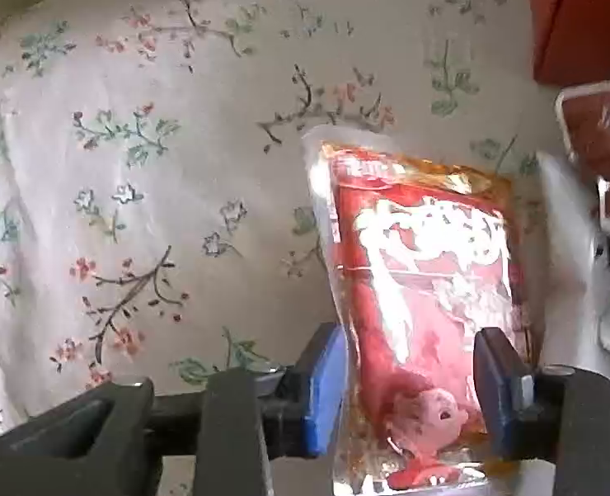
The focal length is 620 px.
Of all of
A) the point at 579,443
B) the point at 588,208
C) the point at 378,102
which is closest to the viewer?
the point at 579,443

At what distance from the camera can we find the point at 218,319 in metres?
0.217

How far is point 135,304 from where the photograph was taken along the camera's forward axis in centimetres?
22.2

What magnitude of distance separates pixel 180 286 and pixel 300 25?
135 millimetres

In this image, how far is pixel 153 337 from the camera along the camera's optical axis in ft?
0.710

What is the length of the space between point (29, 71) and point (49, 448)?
0.819 feet

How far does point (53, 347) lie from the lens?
21.7 centimetres

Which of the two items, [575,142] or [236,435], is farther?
[575,142]

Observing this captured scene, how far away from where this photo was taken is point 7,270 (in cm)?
23.6

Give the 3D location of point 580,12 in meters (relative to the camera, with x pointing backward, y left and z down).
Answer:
(-0.206, -0.104, -0.090)

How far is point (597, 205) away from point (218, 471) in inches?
6.78

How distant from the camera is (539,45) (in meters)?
0.233

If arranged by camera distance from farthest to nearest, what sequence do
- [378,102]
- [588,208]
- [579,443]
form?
[378,102] → [588,208] → [579,443]

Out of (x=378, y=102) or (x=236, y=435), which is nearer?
(x=236, y=435)

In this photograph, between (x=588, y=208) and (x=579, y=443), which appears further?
(x=588, y=208)

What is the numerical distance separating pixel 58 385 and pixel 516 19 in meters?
0.256

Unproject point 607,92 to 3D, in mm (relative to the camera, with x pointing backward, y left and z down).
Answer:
(-208, -114, -59)

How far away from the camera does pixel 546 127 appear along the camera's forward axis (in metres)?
0.238

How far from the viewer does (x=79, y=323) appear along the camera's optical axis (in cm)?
22.0

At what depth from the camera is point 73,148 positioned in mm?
254

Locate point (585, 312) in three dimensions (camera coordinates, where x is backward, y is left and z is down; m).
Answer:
(-0.185, -0.090, 0.022)

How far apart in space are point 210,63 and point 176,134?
0.041 metres

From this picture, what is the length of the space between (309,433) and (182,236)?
0.142m
